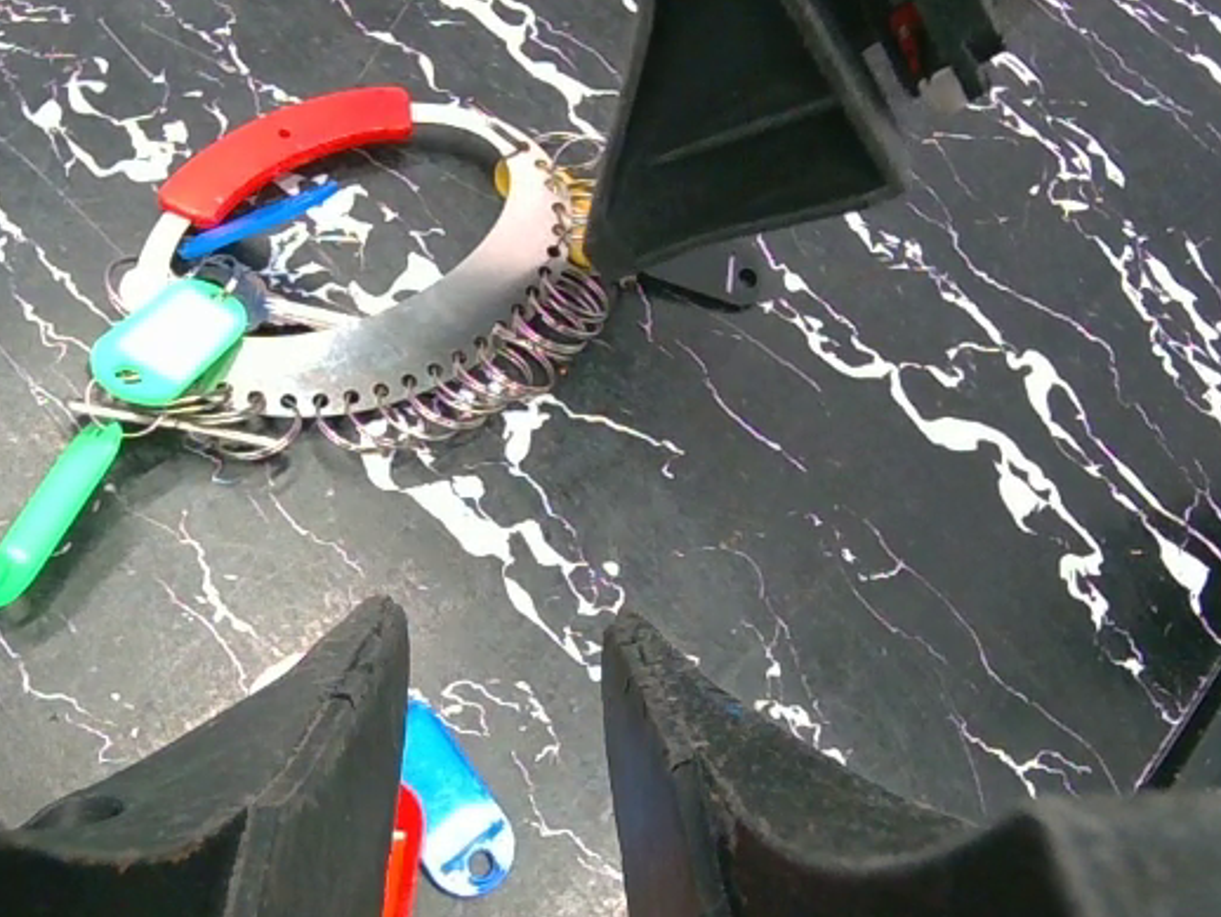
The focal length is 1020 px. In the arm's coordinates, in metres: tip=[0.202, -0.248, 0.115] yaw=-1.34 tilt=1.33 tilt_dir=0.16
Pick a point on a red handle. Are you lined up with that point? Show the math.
Red handle: pixel (357, 116)
Where the gripper would land if lowered vertically: (388, 757)
Offset right in the picture ≈ -0.022 m
Offset up in the picture ≈ 0.180 m
Picture right, in the arm's axes = (cos(yaw), sin(yaw)) = (cos(-1.34), sin(-1.34)) = (0.229, -0.973)
Picture up, in the arm's axes = (-sin(yaw), cos(yaw)) = (0.973, 0.229)
Move = offset right × picture right + offset up × picture up = -0.022 × (0.229, -0.973) + 0.180 × (0.973, 0.229) = (0.170, 0.063) m
New position = tip + move = (0.202, -0.248) + (0.170, 0.063) = (0.372, -0.185) m
Distance to move = √(0.170² + 0.063²) = 0.181 m
Lined up (within 0.02 m)? 0.181 ≥ 0.02, so no
